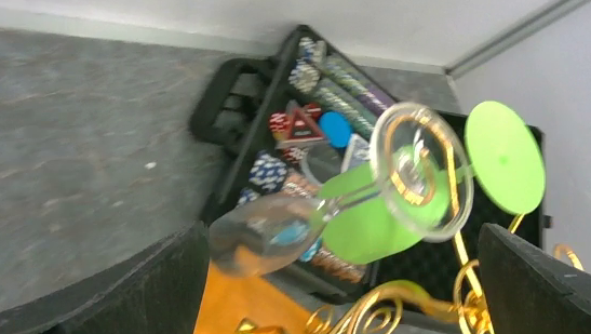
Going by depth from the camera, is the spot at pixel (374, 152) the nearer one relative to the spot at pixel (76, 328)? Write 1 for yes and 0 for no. 0
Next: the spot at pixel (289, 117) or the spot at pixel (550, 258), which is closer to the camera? the spot at pixel (550, 258)
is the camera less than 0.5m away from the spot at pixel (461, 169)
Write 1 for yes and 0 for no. 1
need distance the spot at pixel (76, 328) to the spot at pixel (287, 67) approximately 0.549m
